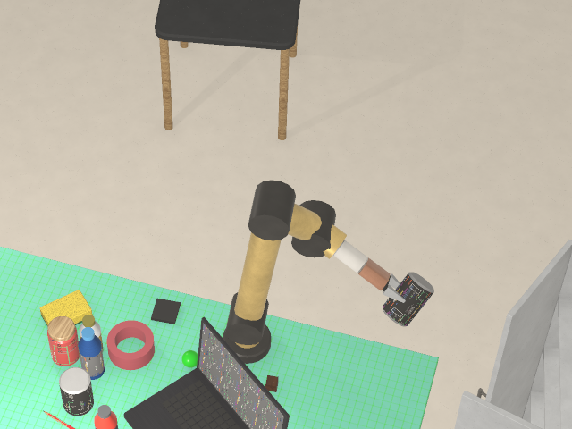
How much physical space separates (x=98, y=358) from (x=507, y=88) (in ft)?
6.946

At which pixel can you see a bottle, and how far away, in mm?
(91,353), 3567 mm

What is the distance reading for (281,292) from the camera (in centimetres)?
461.0

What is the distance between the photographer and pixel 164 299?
379.7cm

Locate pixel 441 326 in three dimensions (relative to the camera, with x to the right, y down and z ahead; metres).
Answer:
(0.473, 0.340, 4.548)

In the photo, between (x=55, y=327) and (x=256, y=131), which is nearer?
(x=55, y=327)

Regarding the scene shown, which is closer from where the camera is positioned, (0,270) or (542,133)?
(0,270)

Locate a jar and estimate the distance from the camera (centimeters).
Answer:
[63, 340], 359.1 centimeters

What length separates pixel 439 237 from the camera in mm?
4754

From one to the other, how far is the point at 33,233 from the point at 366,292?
1.066 meters

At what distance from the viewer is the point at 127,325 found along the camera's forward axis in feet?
12.144

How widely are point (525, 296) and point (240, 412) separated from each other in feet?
2.380

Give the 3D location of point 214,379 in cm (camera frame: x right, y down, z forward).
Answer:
(-17.4, 39.8, 361.7)

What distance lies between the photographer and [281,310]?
456.9cm

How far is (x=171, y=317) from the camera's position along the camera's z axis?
12.351 ft

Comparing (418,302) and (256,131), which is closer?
(418,302)

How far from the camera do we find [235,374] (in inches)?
137.76

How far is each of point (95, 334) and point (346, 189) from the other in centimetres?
145.3

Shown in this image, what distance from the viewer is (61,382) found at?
3.527 m
